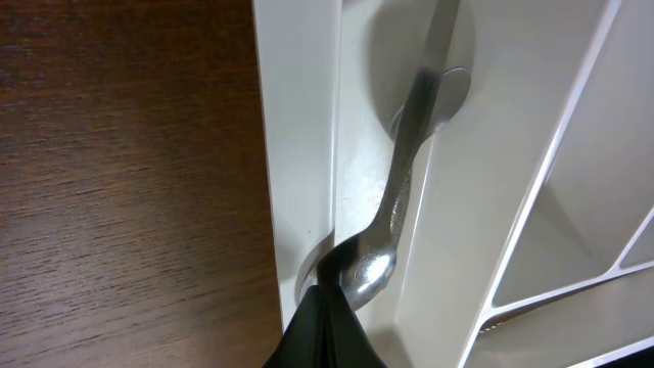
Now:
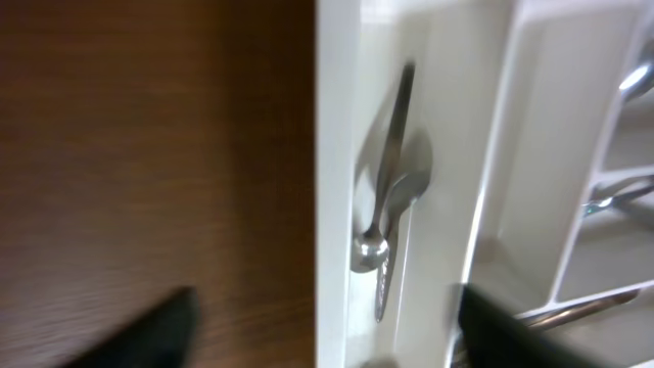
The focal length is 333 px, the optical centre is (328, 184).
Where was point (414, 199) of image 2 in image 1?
[440, 124]
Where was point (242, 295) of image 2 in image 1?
[184, 267]
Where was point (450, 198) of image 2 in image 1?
[504, 123]
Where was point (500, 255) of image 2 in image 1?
[547, 204]
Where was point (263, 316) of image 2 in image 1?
[219, 291]
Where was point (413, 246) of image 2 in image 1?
[432, 196]
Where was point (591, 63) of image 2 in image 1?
out of view
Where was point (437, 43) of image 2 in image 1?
out of view
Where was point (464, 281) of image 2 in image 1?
[511, 251]
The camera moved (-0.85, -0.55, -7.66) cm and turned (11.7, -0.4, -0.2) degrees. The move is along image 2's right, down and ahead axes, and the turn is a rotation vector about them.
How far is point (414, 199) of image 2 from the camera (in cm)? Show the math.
Match in image 1: (440, 124)
Lens distortion: small
Without the rotation = (440, 124) rotated by (-11.7, 0.4, 0.2) degrees = (441, 193)
Disparity in x = 441 - 414 = 27 px
Pixels from centre = 441 - 328 = 113 px
Depth = (focal length · move right - pixels from centre · move ahead) / disparity = (333 · (-0.85) - 113 · (-7.66)) / 27 = (-283.05 - (-865.58)) / 27 = 582.53 / 27 = 21.6 cm
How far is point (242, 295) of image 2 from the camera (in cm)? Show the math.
Match in image 1: (184, 267)
Lens distortion: small
Without the rotation = (184, 267) rotated by (-11.7, 0.4, 0.2) degrees = (175, 343)
Disparity in x = 175 - 242 = -67 px
Pixels from centre = 175 - 328 = -153 px
Depth = (focal length · move right - pixels from centre · move ahead) / disparity = (333 · (-0.85) - (-153) · (-7.66)) / (-67) = (-283.05 - 1171.98) / (-67) = -1455.03 / (-67) = 21.7 cm
